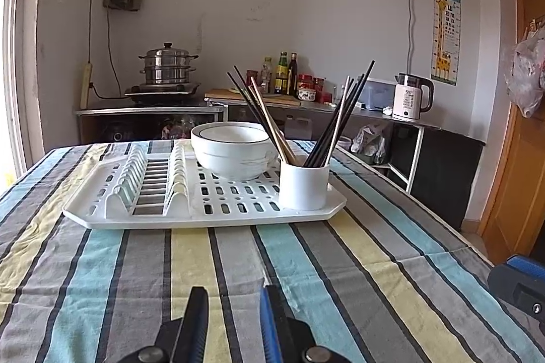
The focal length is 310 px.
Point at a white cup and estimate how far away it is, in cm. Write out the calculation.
Location: (302, 186)
Edge pixels: (280, 185), (327, 189)
Size in the image = √((327 - 280)² + (189 - 185)²) = 47 px
True size ≈ 6.4 cm
Depth = focal length × true size / size in the image = 310 × 6.4 / 47 = 42.2 cm
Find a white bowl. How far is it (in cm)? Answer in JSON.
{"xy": [235, 149], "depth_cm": 44.7}
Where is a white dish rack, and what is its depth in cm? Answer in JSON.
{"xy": [140, 188], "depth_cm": 46.2}
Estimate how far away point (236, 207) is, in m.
0.416
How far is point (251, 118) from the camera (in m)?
1.665
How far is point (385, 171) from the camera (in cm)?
172.3
